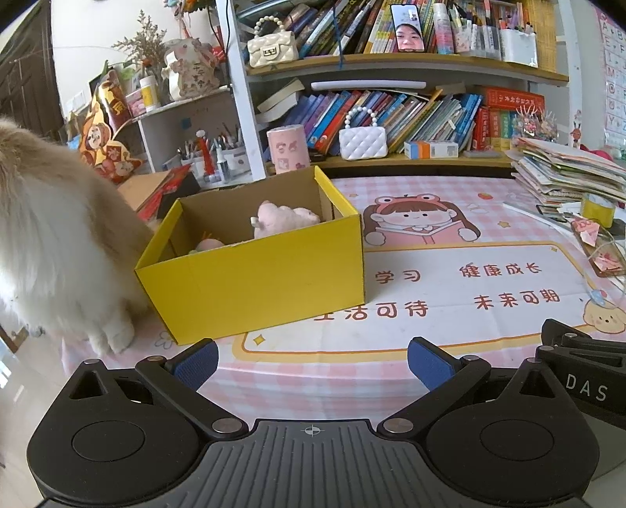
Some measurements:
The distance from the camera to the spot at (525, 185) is 59.4 centimeters.
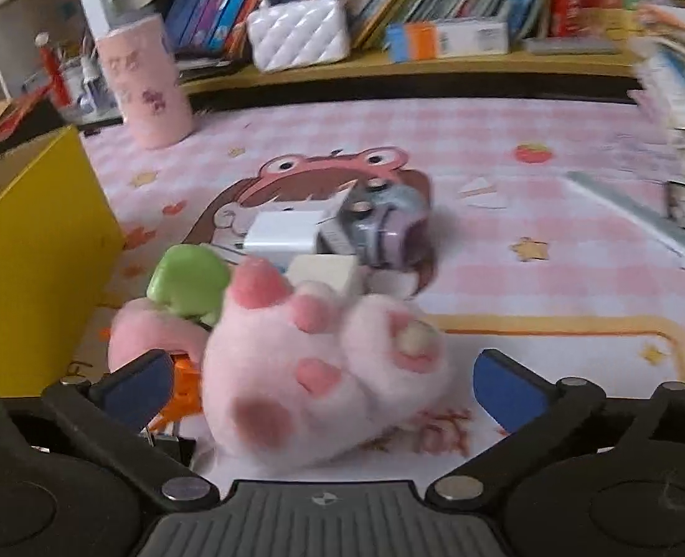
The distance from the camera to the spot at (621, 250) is 28.3 centimeters.
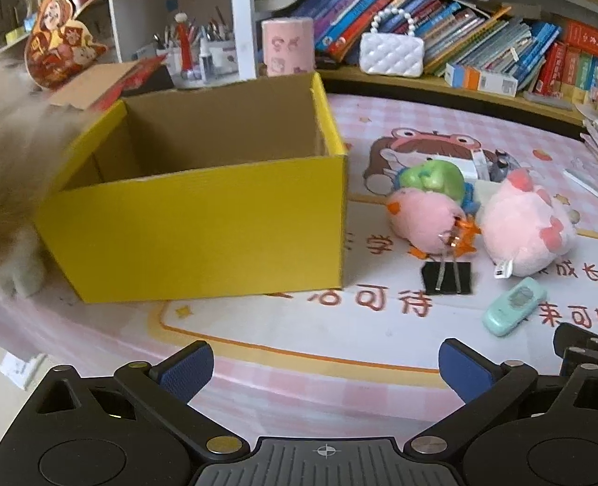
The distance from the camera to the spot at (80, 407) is 6.5 centimeters.
